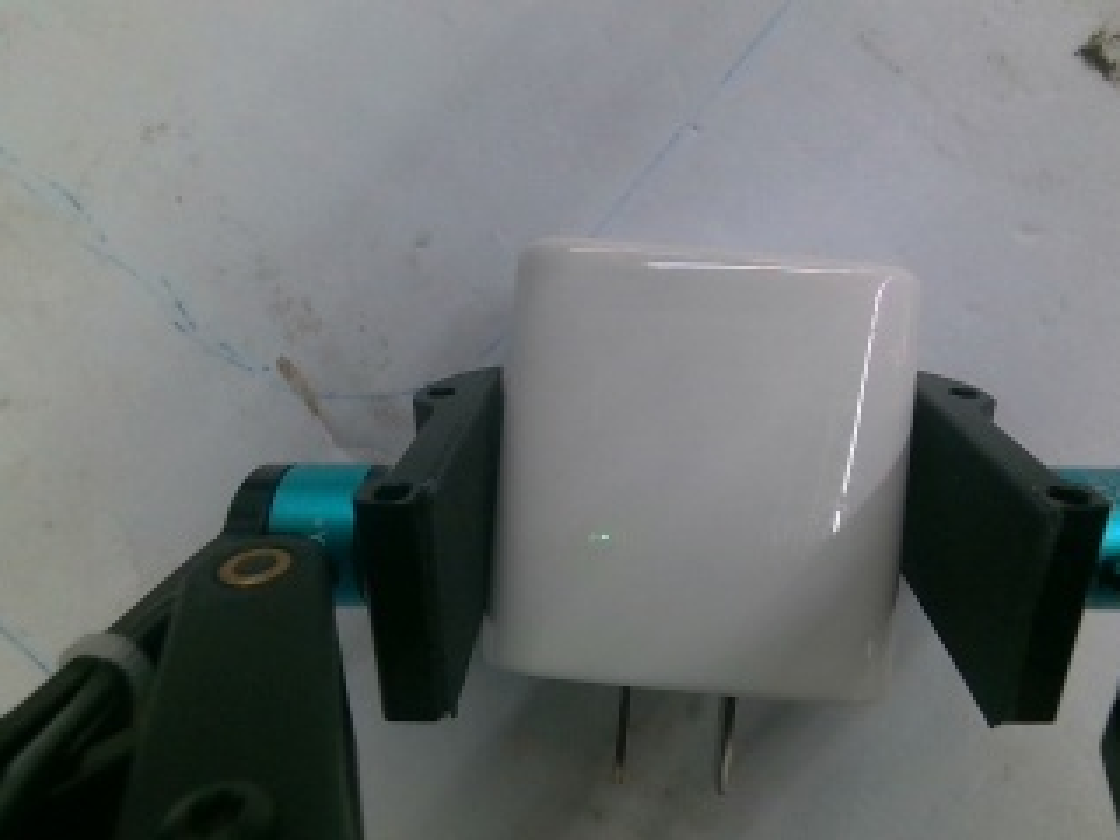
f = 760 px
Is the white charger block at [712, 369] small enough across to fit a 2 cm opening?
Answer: no
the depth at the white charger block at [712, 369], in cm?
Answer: It's about 7.9 cm away.
